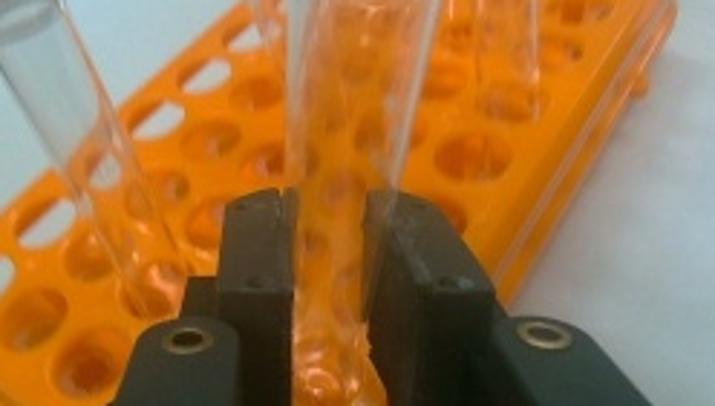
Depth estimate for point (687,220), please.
approx. 20.0 cm

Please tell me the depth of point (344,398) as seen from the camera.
approx. 9.9 cm

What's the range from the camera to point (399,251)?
approx. 8.8 cm

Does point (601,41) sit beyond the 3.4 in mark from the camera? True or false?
true

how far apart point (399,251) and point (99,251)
approx. 9.8 cm

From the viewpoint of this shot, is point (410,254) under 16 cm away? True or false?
true

